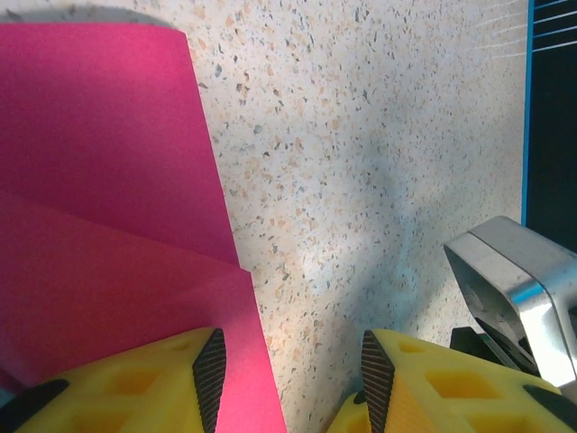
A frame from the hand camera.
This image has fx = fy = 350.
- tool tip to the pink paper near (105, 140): 7 centimeters
